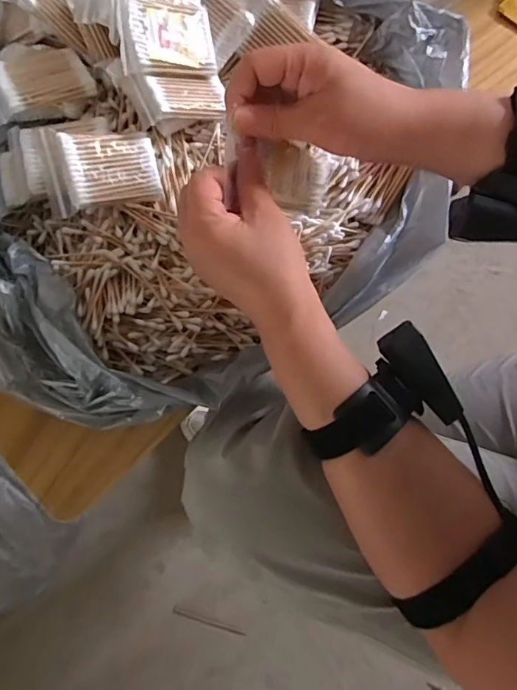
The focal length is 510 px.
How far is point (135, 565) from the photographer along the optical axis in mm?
948

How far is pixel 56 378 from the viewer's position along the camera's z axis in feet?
1.37

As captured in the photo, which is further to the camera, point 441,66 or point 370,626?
point 441,66

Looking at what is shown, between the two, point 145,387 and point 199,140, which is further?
point 199,140

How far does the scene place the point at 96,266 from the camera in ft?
1.40

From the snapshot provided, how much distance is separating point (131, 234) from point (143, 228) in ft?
0.04

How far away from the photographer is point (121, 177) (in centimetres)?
41.2

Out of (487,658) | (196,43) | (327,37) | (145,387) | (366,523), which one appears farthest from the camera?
(327,37)

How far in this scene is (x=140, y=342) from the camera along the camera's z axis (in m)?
0.43

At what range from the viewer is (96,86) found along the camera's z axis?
0.44 meters

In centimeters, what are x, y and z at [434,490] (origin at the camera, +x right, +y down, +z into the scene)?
(11.4, 9.2, 32.7)

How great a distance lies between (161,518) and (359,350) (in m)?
0.48

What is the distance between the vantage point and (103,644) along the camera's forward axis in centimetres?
92.2

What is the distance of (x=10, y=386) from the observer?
1.393ft

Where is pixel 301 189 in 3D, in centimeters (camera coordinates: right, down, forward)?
(3.4, -12.3, 38.9)

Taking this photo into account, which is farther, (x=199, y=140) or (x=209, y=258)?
(x=199, y=140)

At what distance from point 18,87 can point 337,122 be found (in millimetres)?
278

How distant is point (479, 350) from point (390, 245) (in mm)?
654

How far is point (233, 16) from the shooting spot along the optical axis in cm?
42.6

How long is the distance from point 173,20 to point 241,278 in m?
0.25

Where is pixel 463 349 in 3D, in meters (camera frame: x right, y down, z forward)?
(0.414, 0.005, 1.001)

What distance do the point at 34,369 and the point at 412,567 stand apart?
1.027ft

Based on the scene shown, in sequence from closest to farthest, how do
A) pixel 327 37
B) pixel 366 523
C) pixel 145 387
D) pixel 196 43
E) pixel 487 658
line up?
pixel 487 658, pixel 366 523, pixel 145 387, pixel 196 43, pixel 327 37
